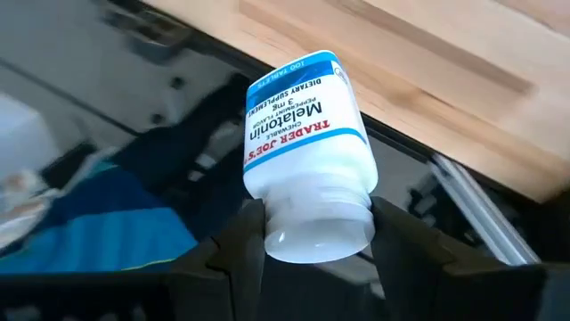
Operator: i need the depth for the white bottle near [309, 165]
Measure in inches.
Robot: Maybe 3.9 in.
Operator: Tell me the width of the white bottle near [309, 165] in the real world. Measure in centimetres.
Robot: Close to 4.9 cm.
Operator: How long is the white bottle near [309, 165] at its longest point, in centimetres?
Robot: I'd put the white bottle near [309, 165] at 8.4 cm.
